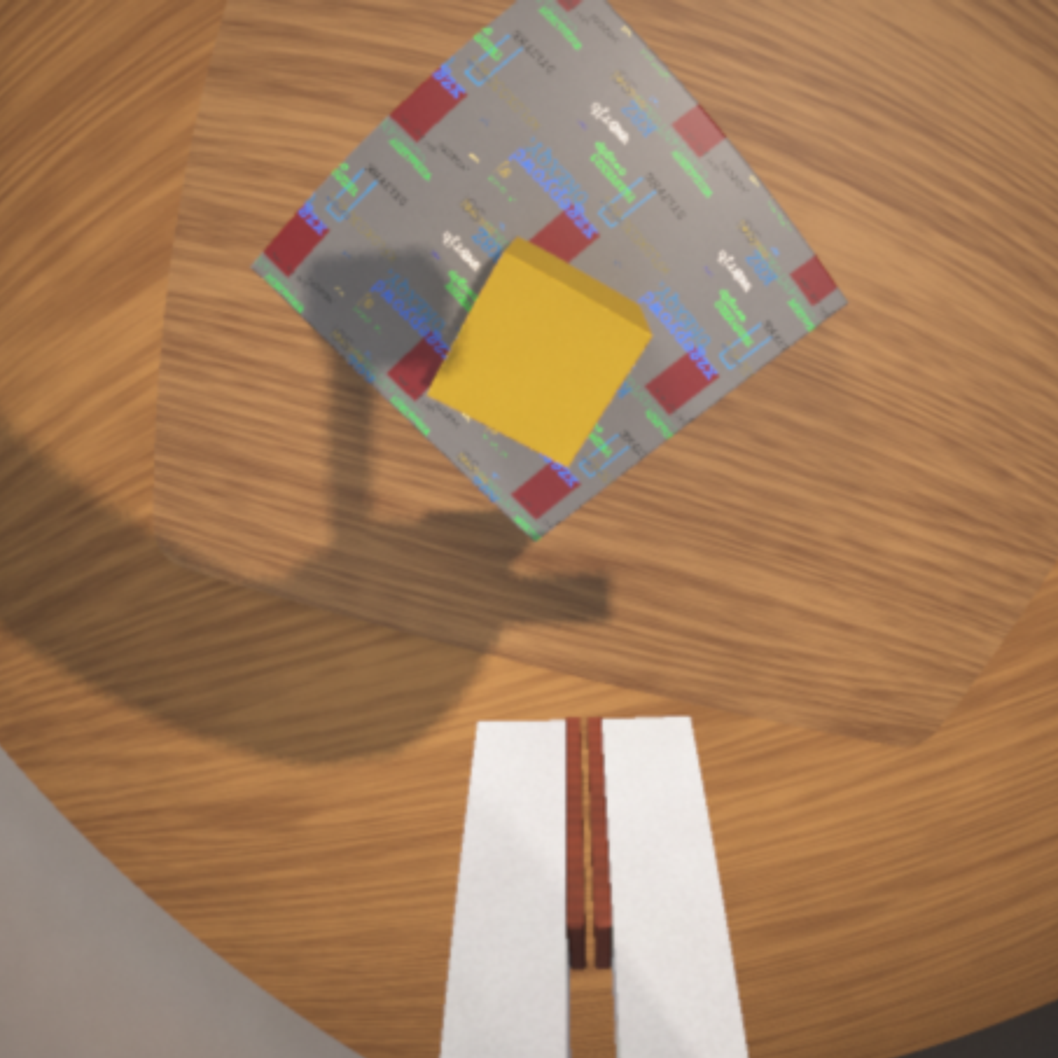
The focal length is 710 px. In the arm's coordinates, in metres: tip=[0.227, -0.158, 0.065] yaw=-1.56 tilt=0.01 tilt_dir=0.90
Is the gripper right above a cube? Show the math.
Cube: pixel (543, 353)
Spot straight below the gripper: (580, 468)
Error right in the image ≈ -0.009 m
Error up in the image ≈ 0.045 m
Image right, in the arm's axes = (cos(yaw), sin(yaw)) = (cos(-1.56), sin(-1.56)) = (0.011, -1.000)
Image up, in the arm's axes = (-sin(yaw), cos(yaw)) = (1.000, 0.011)
Move = error right × image right + error up × image up = -0.009 × (0.011, -1.000) + 0.045 × (1.000, 0.011) = (0.045, 0.009) m
Goal = tip + move = (0.227, -0.158) + (0.045, 0.009) = (0.272, -0.149) m
Length of the move = √(0.045² + 0.009²) = 0.046 m
Lined up (within 0.02 m)? 0.046 ≥ 0.02, so no
